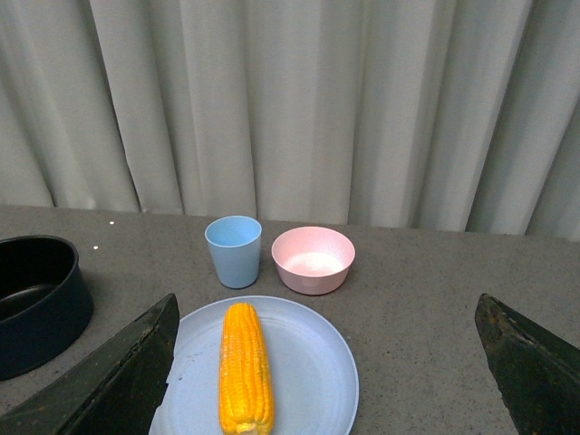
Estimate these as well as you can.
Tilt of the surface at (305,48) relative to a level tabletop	89°
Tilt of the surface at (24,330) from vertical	7°
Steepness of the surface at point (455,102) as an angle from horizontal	90°
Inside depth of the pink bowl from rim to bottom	1.7 in
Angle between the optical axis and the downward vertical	59°
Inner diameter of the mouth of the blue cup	2.8 in
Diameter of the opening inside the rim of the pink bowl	4.3 in
